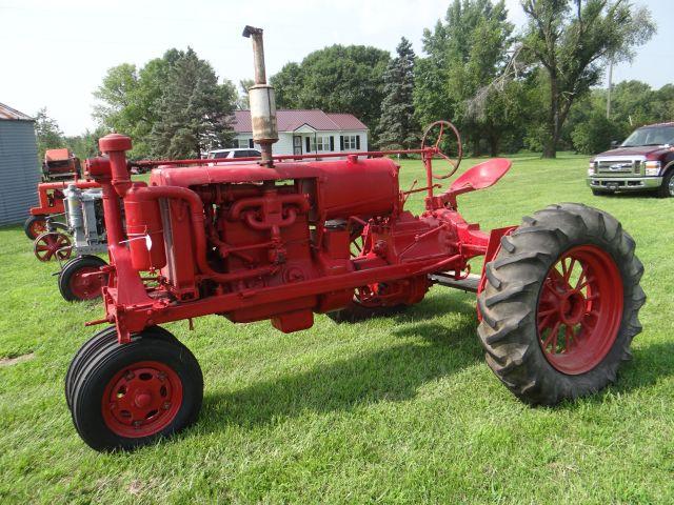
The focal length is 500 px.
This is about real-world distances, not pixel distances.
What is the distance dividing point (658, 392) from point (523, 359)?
99 cm

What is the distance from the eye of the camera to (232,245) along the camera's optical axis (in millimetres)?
3301

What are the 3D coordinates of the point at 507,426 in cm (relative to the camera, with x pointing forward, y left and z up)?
(295, -100, -102)

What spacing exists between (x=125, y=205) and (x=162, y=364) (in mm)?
957

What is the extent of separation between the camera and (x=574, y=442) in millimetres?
2783

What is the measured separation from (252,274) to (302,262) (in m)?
0.44

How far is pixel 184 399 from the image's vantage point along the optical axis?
120 inches

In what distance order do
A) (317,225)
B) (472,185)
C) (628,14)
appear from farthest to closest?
1. (628,14)
2. (472,185)
3. (317,225)

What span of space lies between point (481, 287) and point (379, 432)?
1.22 metres

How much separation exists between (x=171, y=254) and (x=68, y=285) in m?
4.00

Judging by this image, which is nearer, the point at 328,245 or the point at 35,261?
the point at 328,245

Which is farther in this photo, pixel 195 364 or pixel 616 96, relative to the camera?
pixel 616 96

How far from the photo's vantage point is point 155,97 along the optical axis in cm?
5606

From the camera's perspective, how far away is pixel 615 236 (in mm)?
3357

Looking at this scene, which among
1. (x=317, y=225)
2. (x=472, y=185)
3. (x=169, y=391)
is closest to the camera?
(x=169, y=391)

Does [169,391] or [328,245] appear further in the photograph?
[328,245]

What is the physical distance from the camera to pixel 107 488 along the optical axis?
2.63m

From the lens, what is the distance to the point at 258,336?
15.6 ft

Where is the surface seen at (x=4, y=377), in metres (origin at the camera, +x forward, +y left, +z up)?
(4.11, 2.72, -1.02)

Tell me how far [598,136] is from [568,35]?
49.2 feet

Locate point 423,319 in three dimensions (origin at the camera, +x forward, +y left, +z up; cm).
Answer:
(491, -85, -65)

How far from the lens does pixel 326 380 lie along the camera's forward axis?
3.69 m

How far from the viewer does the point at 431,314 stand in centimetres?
503
